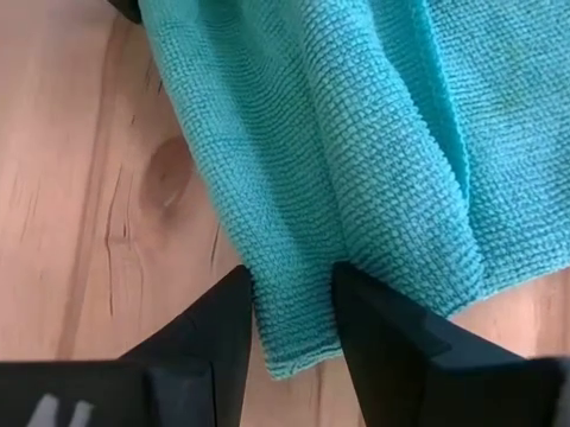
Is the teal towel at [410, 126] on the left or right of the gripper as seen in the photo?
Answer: Right, as far as I can tell.
